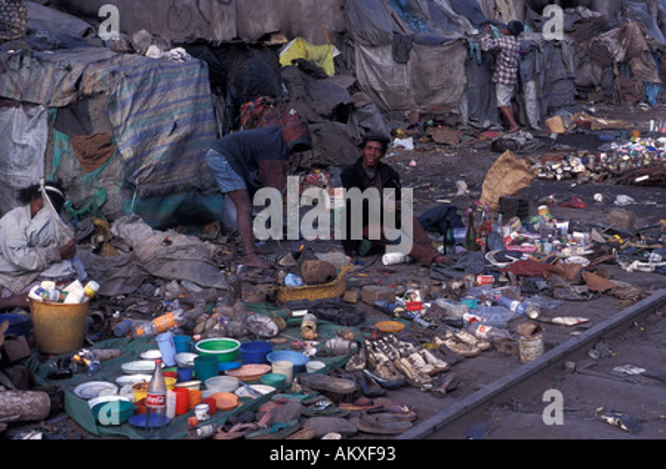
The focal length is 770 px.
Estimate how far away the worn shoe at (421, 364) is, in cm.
537.3
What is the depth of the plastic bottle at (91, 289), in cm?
561.9
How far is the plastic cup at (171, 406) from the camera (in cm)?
441.4
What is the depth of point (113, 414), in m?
4.332
